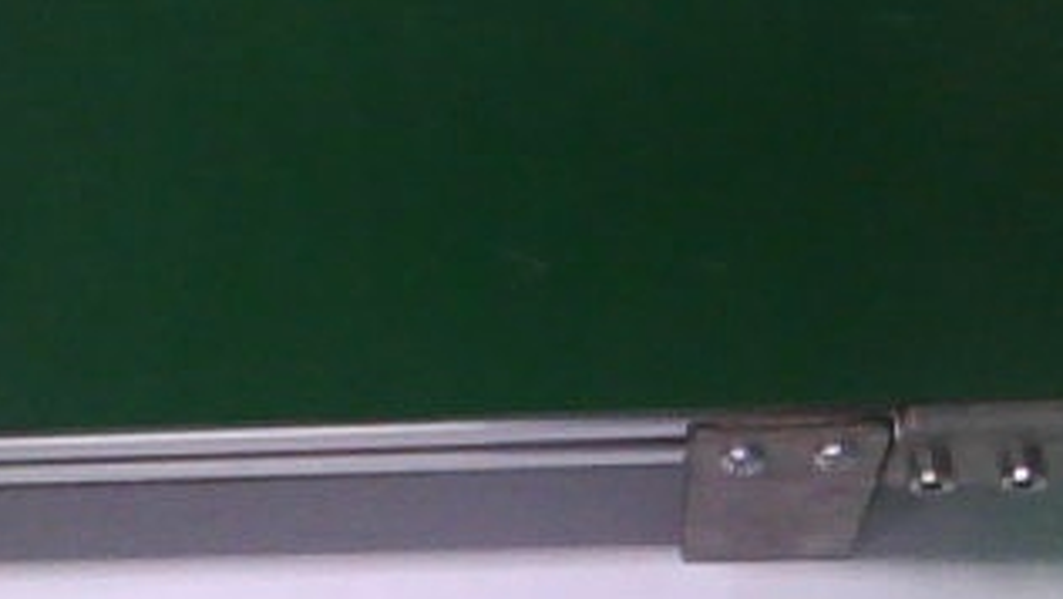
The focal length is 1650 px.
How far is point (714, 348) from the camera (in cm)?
28.6
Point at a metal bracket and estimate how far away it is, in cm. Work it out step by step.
Location: (778, 489)
Endpoints: (687, 487), (876, 487)
Apparent span = 876 − 687 = 189 px
Real span ≈ 3.3 cm
Depth = focal length × real span / apparent span = 1650 × 3.3 / 189 = 28.8 cm
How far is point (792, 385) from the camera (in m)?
0.281
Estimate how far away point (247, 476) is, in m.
0.308
